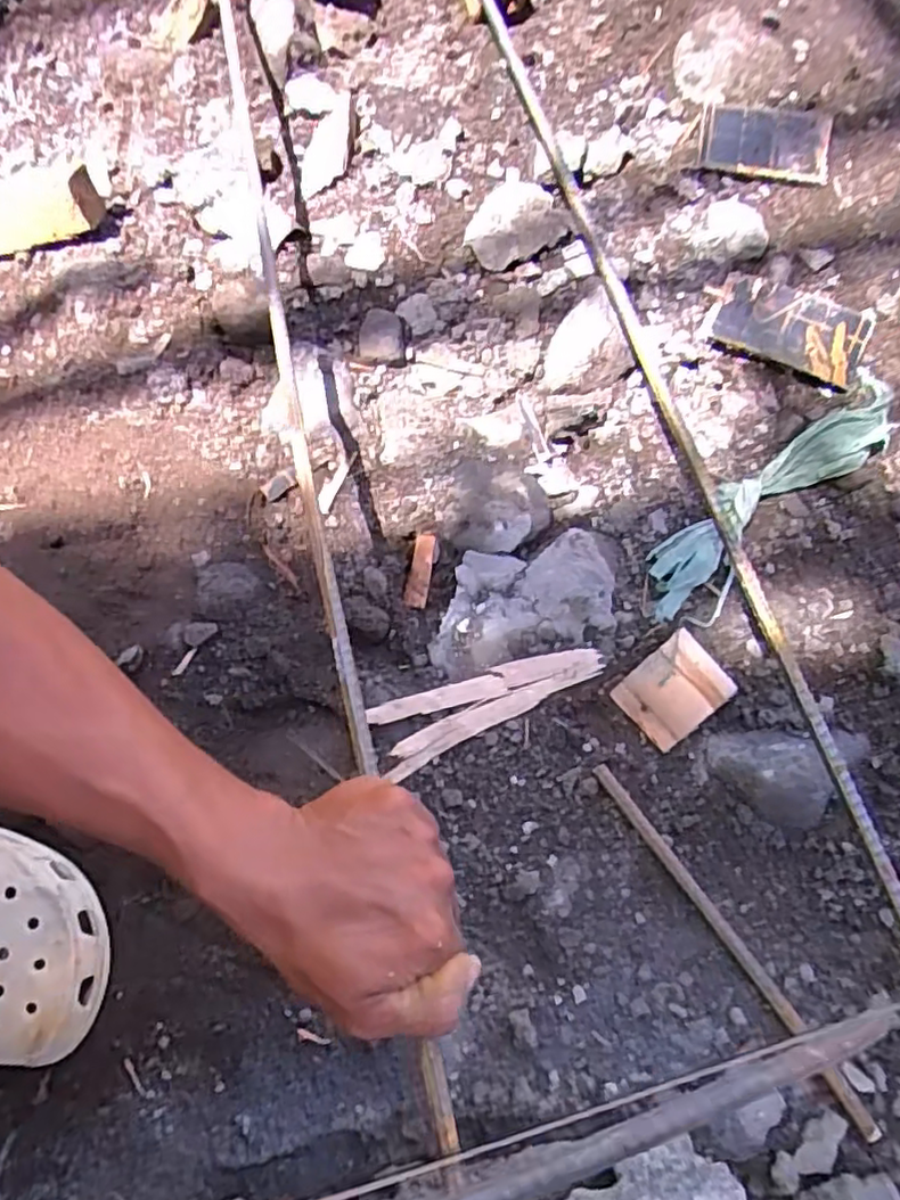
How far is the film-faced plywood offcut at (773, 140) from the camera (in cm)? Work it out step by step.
Edges: (699, 141), (828, 151)
Actual size ≈ 11.1 cm
Apparent size = √((828 - 699)² + (151 - 141)²) = 129 px
Focal length ≈ 730 px
Distance from the camera = focal length × actual size / apparent size = 730 × 11.1 / 129 = 62.8 cm
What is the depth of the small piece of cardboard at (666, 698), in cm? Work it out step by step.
Edges: (636, 725), (711, 657)
Actual size ≈ 7.1 cm
Apparent size = √((711 - 636)² + (725 - 657)²) = 101 px
Distance from the camera = focal length × actual size / apparent size = 730 × 7.1 / 101 = 51.3 cm
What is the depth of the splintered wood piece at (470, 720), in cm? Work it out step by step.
Edges: (384, 776), (603, 659)
Actual size ≈ 17.1 cm
Apparent size = √((603 - 384)² + (776 - 659)²) = 248 px
Distance from the camera = focal length × actual size / apparent size = 730 × 17.1 / 248 = 50.3 cm
